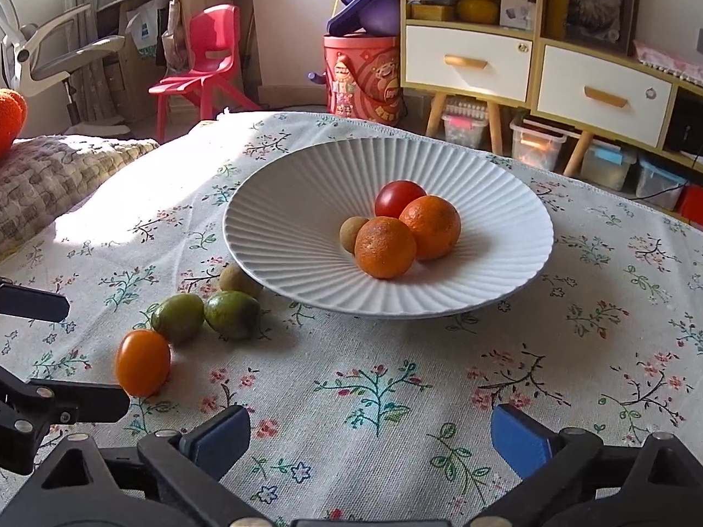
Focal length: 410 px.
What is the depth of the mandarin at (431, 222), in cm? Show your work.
Physical size: about 3.9 cm
Opposite edges: (420, 197), (445, 254)
Apparent size = sqrt((445 - 420)^2 + (254 - 197)^2) = 62 px
Depth = focal length * physical size / apparent size = 410 * 3.9 / 62 = 25.8 cm
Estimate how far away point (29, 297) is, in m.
0.18
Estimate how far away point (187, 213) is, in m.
0.33
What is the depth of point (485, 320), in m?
0.23
